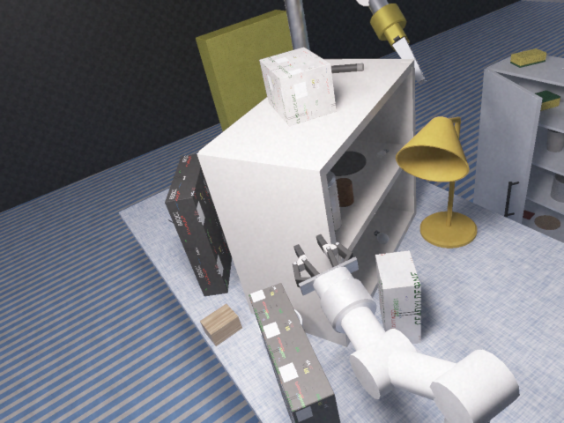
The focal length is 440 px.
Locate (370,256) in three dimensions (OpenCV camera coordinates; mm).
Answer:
(209, 107, 1036)

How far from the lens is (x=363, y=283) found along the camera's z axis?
0.973m

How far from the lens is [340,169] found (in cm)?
99.1

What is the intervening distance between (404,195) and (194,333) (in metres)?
1.108

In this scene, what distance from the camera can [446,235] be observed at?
104.6 centimetres

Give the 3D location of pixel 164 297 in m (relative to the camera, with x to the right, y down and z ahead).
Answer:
(-0.540, 0.395, 2.017)

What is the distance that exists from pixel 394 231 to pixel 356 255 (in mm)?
123

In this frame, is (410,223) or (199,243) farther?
(410,223)

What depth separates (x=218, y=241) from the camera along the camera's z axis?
1.046 metres

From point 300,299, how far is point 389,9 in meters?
0.700

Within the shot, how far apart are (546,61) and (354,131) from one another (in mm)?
1163

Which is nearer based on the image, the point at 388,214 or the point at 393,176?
the point at 393,176

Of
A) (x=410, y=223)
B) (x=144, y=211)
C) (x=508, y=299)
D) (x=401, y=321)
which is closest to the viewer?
(x=401, y=321)

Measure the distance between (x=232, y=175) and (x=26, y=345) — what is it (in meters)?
1.715

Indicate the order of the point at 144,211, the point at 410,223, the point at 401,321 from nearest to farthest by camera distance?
the point at 401,321 → the point at 410,223 → the point at 144,211

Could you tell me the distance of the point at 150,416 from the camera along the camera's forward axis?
154.3 centimetres

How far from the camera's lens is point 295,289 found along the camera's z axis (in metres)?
0.841

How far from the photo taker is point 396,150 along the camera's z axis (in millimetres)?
1022

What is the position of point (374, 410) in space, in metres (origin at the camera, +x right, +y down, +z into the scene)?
(0.159, 0.343, 0.757)

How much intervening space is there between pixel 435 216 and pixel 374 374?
2.310 feet

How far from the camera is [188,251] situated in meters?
0.973

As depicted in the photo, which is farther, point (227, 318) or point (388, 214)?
point (388, 214)

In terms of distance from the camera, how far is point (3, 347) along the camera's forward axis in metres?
1.949
